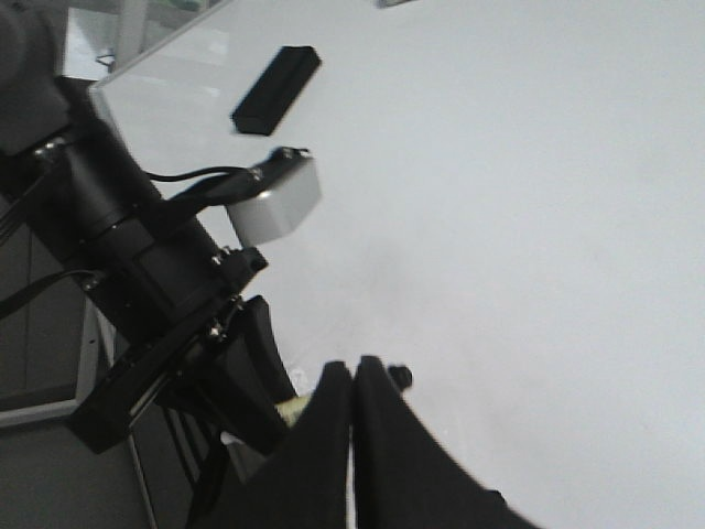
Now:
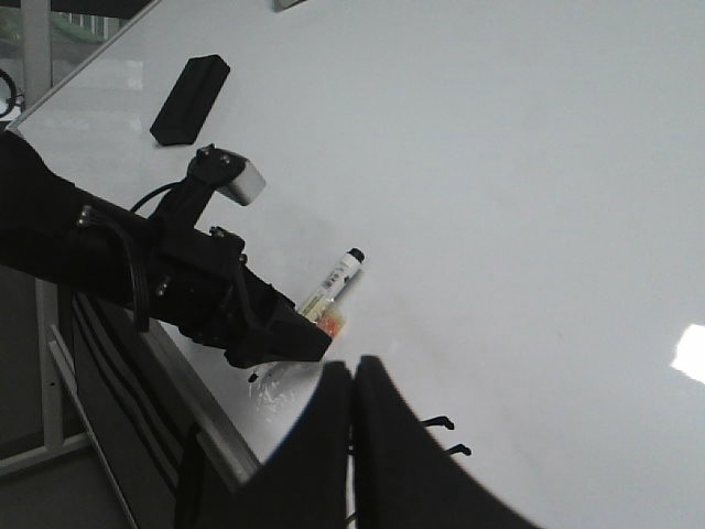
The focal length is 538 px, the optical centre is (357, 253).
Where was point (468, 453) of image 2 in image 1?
out of view
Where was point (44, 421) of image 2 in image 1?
[79, 372]
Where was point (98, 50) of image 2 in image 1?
[192, 21]
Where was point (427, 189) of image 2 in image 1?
[514, 232]
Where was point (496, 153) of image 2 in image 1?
[598, 207]
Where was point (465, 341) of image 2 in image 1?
[533, 415]
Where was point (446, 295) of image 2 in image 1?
[519, 358]
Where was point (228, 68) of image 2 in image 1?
[319, 62]
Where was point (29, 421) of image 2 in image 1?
[65, 369]
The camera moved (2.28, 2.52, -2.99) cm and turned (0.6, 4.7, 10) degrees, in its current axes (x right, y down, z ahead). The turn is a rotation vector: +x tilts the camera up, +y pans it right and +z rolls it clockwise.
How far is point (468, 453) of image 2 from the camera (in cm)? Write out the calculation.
In image 1: out of view, so can't triangulate
Depth ≈ 33.8 cm
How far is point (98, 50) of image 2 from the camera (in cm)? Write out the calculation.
In image 1: (192, 21)
Lens distortion: small
Without the rotation = (192, 21) rotated by (-0.6, -4.7, -10) degrees = (104, 57)
Parallax in y = 57 − 50 = 7 px, too small to triangulate
Depth ≈ 86.7 cm
